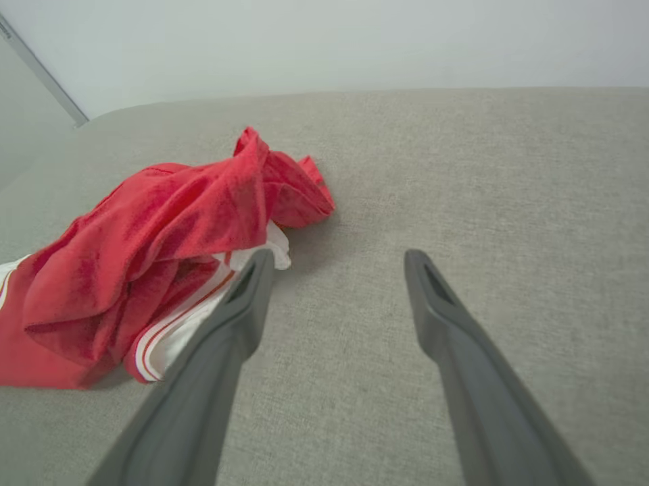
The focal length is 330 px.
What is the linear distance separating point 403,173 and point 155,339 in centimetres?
22.8

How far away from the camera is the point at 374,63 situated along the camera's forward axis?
21.17 inches

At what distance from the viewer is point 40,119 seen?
854 mm

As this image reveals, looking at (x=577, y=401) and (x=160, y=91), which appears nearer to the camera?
(x=577, y=401)

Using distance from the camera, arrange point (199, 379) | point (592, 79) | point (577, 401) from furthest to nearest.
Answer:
point (592, 79) → point (577, 401) → point (199, 379)

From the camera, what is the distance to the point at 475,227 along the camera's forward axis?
0.234m

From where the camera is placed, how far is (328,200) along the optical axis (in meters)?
0.276

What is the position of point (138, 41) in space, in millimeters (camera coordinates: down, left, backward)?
(-415, 381, -668)

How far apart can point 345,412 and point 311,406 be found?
0.067 ft

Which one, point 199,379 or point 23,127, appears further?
point 23,127

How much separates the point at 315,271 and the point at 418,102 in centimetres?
24.5

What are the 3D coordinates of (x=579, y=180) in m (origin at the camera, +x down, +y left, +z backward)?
(-0.048, -0.194, -0.240)

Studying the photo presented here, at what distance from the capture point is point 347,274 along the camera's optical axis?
0.236 meters

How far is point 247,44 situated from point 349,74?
0.647 feet

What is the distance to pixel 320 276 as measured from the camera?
24.0cm

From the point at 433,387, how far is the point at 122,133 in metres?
0.544

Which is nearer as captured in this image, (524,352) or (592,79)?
(524,352)

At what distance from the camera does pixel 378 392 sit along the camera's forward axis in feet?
0.614

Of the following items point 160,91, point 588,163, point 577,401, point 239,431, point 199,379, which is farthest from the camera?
point 160,91

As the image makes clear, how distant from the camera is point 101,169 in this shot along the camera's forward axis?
0.429 meters

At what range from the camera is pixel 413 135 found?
32.0cm

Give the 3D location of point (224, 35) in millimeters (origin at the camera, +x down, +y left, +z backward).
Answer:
(-378, 181, -592)

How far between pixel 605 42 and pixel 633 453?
50.7 cm
